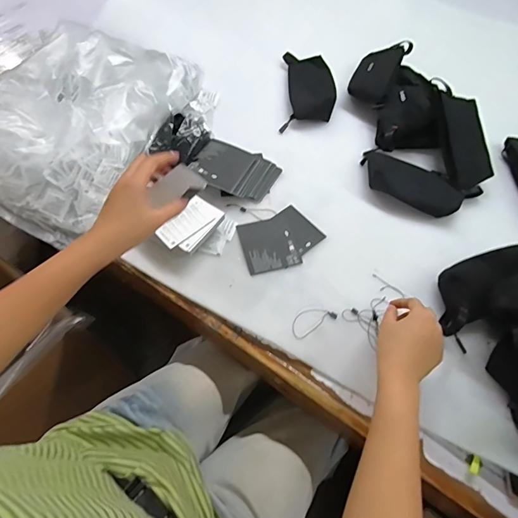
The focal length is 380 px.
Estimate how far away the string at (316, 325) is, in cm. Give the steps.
Opposite edges: (294, 337), (336, 312)
True size ≈ 7.3 cm
Size in the image = sqrt((336 - 294)^2 + (337 - 312)^2) = 49 px
Distance = focal length * true size / size in the image = 380 * 7.3 / 49 = 56.6 cm
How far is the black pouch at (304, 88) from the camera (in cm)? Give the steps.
Opposite edges: (284, 54), (283, 132)
True size ≈ 16.6 cm
Size in the image = sqrt((284 - 283)^2 + (132 - 54)^2) = 78 px
Distance = focal length * true size / size in the image = 380 * 16.6 / 78 = 80.9 cm
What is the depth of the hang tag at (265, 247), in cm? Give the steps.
Opposite edges: (242, 252), (293, 239)
True size ≈ 8.7 cm
Size in the image = sqrt((293 - 242)^2 + (252 - 239)^2) = 53 px
Distance = focal length * true size / size in the image = 380 * 8.7 / 53 = 62.4 cm
